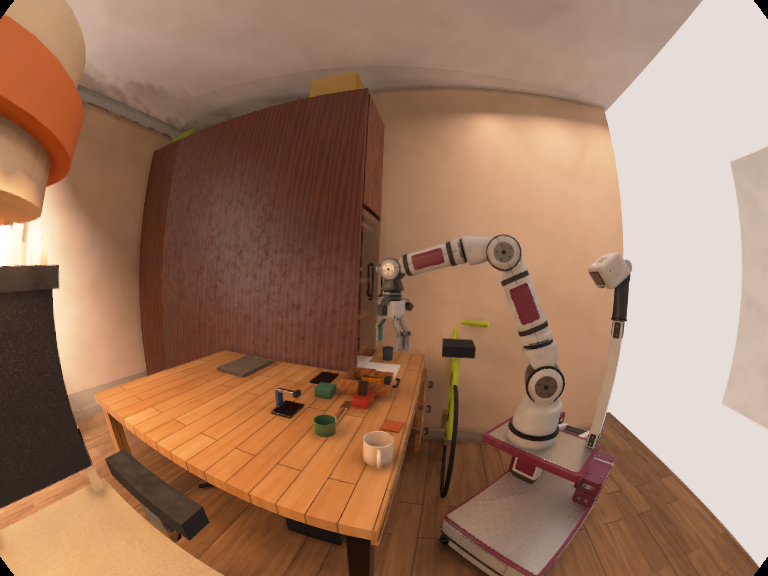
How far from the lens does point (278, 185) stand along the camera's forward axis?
5.084ft

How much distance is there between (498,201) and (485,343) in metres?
1.01

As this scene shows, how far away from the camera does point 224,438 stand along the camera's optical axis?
28.85 inches

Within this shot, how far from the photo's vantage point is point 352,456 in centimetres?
74.5

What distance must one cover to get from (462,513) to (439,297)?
1.36 metres

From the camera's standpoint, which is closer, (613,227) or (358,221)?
(358,221)

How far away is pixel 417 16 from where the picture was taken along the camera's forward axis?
3.601ft

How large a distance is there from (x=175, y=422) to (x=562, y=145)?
280.7 cm

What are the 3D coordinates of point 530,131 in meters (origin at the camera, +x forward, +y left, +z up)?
(1.723, -1.117, 1.193)

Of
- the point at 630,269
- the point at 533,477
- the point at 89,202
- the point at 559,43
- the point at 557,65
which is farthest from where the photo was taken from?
the point at 89,202

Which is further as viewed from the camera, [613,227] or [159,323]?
[159,323]

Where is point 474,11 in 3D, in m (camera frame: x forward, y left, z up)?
(0.990, -0.513, 1.568)

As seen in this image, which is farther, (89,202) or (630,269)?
(89,202)

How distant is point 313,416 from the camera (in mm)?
978

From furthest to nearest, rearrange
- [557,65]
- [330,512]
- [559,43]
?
1. [557,65]
2. [559,43]
3. [330,512]

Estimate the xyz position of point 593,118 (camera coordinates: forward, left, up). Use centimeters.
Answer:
(158.5, -173.8, 140.6)

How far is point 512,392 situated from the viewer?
1846 millimetres

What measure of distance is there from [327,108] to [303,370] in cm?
156.1

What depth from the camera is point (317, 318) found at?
153.0 centimetres

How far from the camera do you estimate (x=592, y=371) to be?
5.590ft

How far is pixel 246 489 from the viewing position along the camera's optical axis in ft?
1.73

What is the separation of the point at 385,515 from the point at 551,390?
54.7 cm

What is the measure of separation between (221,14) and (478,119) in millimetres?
1936
